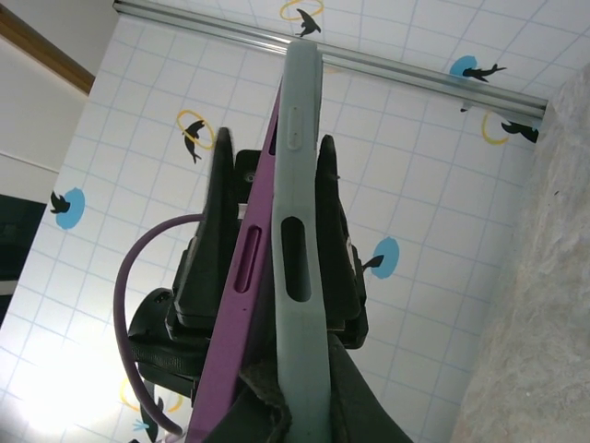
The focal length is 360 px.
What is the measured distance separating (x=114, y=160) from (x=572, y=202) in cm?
85.4

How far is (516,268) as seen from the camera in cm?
57.6

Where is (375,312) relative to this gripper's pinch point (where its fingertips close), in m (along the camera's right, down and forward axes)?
(0.150, 0.144, 0.618)

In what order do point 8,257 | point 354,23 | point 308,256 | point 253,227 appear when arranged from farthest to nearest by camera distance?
point 8,257 > point 354,23 > point 253,227 > point 308,256

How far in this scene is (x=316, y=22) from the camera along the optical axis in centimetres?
69.7

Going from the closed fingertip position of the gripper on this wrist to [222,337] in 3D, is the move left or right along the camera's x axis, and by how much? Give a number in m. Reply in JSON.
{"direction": "left", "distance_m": 0.020}

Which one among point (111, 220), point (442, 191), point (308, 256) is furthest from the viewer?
point (111, 220)

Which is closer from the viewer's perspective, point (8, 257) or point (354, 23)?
point (354, 23)

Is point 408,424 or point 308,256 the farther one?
point 408,424

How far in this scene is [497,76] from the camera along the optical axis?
67.8 centimetres

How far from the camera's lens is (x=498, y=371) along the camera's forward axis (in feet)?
1.742

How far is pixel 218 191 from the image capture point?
141 millimetres

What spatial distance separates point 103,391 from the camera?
0.752 m

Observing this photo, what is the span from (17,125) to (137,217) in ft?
5.211

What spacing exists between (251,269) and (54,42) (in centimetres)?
231.5

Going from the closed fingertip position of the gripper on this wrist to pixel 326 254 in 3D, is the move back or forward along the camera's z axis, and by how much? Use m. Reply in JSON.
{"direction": "forward", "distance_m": 0.052}

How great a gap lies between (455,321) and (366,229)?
0.247 meters

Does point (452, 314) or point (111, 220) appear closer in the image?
point (452, 314)

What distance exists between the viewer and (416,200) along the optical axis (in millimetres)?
730

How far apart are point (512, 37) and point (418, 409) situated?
0.673 meters

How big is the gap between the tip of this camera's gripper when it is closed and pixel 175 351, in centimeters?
17.7

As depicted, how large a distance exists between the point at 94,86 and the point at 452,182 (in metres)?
0.824

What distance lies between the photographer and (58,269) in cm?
79.0

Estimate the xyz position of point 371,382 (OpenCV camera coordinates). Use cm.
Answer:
(14.1, 31.2, 69.8)

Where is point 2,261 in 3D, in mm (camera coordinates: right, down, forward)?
(-2110, 282, 2541)

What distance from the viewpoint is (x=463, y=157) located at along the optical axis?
2.397ft

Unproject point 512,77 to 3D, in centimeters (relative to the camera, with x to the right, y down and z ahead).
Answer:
(39.9, -27.1, 66.7)
